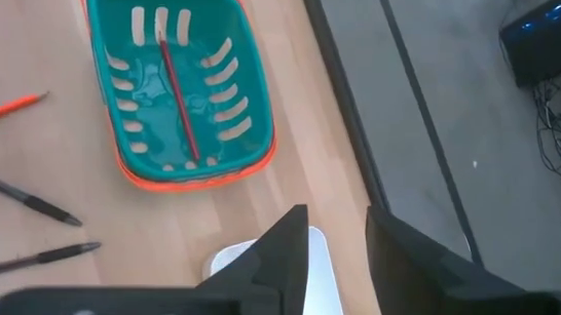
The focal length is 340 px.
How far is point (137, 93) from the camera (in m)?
0.408
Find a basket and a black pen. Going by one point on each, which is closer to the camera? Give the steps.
Basket: pixel (195, 15), depth ≈ 41.7 cm
Black pen: pixel (26, 198), depth ≈ 33.3 cm
Comparison: 33.3 < 41.7
Closer to the camera: black pen
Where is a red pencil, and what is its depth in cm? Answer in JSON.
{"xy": [163, 43], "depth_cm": 43.1}
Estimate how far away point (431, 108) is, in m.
2.015
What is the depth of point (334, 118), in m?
0.542
